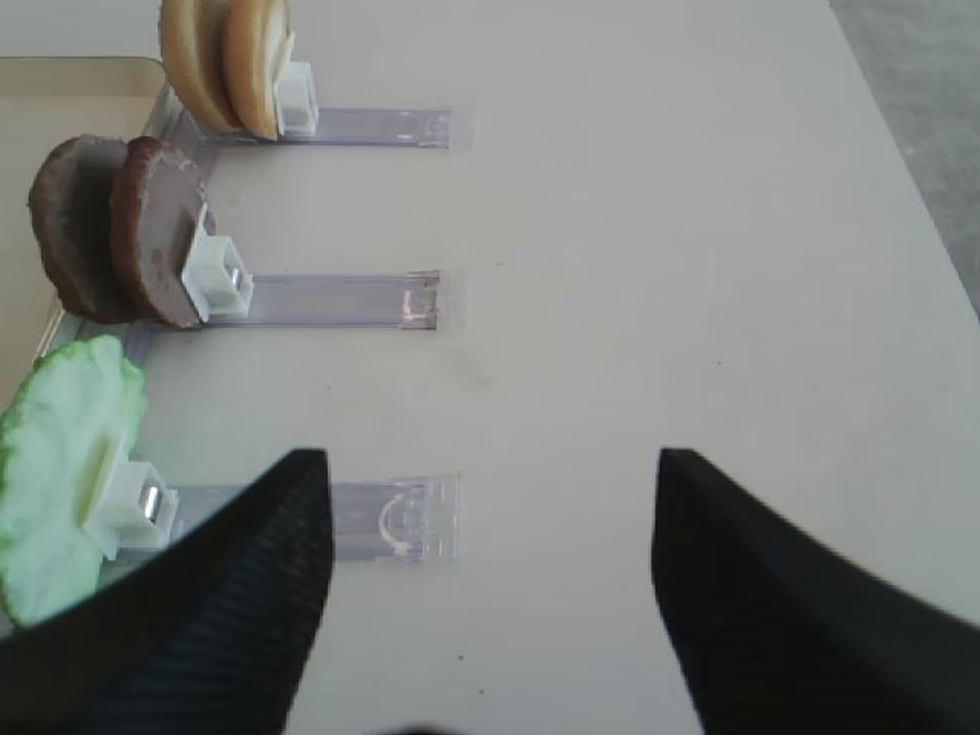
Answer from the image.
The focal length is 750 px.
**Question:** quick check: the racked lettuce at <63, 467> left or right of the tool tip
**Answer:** Left

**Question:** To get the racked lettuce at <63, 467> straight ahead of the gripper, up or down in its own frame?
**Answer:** Down

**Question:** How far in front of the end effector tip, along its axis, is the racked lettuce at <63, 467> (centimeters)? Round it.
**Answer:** 13 cm

